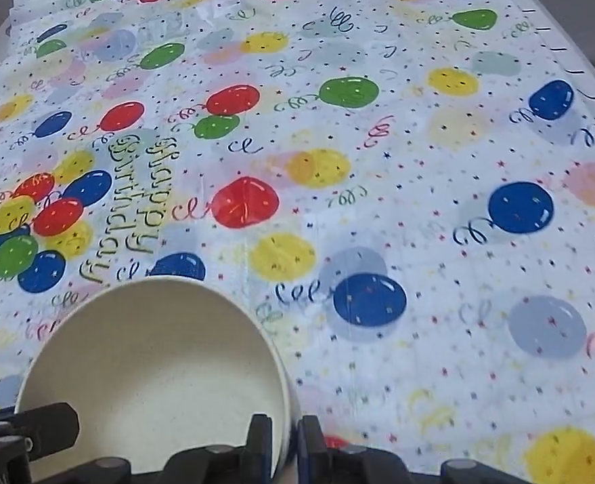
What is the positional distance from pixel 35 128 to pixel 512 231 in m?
0.48

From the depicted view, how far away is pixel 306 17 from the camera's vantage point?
0.51 m

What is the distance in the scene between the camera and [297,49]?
480 mm

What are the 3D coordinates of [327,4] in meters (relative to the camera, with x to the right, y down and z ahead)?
(0.034, -0.263, 0.514)

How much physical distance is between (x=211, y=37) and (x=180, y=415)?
0.45 metres

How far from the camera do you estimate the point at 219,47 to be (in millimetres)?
504

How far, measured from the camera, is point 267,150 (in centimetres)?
40.3

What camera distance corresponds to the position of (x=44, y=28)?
640mm

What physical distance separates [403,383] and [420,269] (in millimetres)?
78

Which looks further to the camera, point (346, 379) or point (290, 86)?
point (290, 86)

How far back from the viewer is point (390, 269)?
327 mm

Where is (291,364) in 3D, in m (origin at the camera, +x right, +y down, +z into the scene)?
(-0.004, 0.074, 0.300)

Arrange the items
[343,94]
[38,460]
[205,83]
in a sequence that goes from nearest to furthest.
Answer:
[38,460], [343,94], [205,83]

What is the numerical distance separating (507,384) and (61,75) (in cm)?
56.9

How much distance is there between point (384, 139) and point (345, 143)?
31 millimetres

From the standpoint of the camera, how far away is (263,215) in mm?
368

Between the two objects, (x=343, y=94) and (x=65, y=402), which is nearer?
(x=65, y=402)

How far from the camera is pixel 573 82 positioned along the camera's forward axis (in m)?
0.40

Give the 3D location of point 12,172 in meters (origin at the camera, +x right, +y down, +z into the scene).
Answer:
(-0.294, -0.080, 0.463)

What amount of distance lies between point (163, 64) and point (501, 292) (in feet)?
1.33

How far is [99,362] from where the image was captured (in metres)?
0.18

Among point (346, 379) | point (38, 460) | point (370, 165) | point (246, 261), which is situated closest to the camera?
point (38, 460)

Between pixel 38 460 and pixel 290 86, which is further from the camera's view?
pixel 290 86
